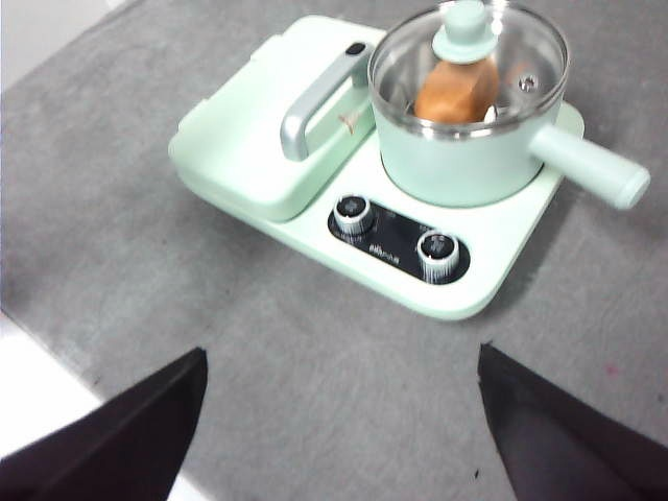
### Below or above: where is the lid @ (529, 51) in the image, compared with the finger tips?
above

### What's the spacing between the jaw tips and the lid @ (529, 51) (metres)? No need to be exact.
0.34 m

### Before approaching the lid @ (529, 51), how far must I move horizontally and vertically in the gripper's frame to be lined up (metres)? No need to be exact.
right by 0.15 m, up by 0.08 m

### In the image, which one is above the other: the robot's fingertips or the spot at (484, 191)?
the spot at (484, 191)

